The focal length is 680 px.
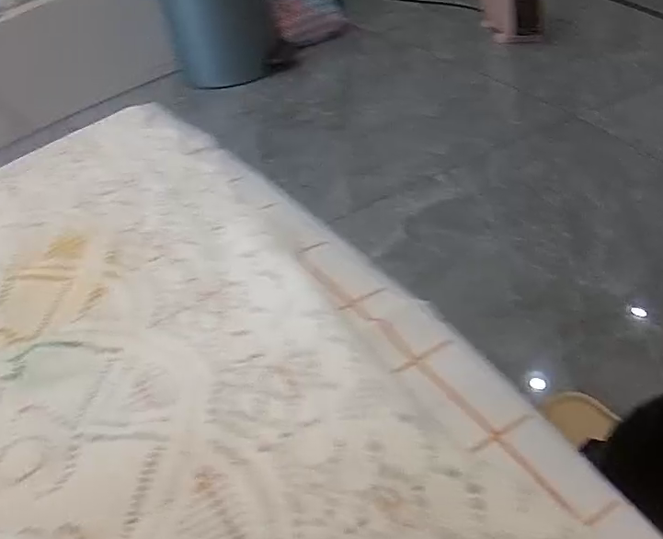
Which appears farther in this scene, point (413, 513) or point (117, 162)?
point (117, 162)

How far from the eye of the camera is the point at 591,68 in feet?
4.83

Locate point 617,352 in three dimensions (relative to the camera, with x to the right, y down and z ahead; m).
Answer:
(0.364, 0.087, 0.810)

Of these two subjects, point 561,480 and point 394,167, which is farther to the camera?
point 394,167

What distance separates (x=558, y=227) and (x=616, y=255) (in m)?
0.10

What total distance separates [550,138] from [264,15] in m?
0.71

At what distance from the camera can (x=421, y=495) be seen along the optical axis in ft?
0.75

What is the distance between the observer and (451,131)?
1271 millimetres

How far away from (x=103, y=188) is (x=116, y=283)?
106mm

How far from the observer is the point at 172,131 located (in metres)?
0.47

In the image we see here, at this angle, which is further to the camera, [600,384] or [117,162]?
[600,384]

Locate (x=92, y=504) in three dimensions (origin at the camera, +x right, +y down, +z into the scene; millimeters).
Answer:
(-88, 86, 232)

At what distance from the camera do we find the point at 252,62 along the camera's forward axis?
155.1 centimetres

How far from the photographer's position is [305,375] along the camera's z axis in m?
0.28

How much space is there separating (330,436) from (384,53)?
4.833ft

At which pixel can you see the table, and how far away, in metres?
(182, 360), 0.294 metres

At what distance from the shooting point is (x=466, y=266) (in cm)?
96.1

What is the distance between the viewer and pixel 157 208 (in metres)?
0.40
